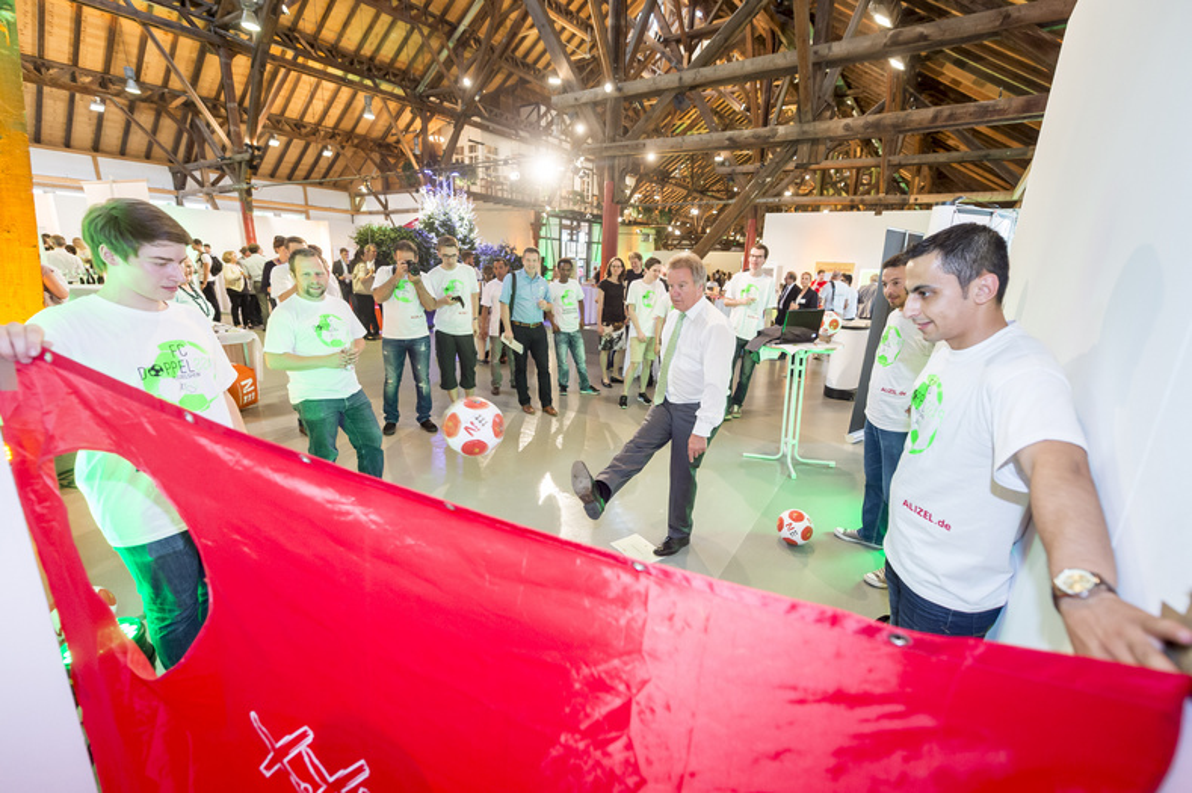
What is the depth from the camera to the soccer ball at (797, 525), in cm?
325.8
